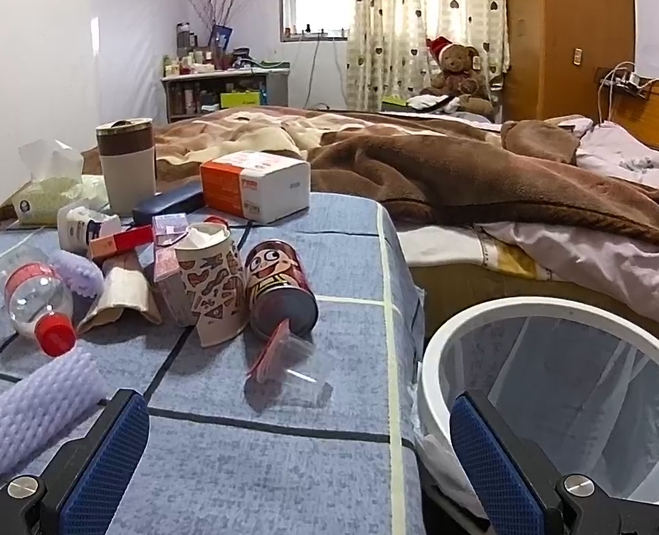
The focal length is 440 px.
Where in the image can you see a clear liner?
[569, 401]

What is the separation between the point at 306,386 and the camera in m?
0.279

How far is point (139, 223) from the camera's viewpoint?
538 millimetres

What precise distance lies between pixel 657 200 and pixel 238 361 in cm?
88.9

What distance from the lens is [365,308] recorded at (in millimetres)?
366

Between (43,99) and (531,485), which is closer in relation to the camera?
(531,485)

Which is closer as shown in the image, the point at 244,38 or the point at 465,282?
the point at 465,282

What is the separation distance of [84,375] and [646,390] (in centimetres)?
44.3

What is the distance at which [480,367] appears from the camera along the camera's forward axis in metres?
0.373

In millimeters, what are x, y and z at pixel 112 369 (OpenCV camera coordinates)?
(-156, 74, 284)

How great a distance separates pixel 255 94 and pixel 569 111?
1.760 metres

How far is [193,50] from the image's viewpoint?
2.596 meters

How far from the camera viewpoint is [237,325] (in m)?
0.332

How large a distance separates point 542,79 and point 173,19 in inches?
88.54

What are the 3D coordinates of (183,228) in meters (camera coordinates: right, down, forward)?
(-0.136, -0.038, 0.395)

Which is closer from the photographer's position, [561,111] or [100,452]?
[100,452]

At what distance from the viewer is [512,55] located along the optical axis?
2.274 metres

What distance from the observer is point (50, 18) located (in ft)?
4.565
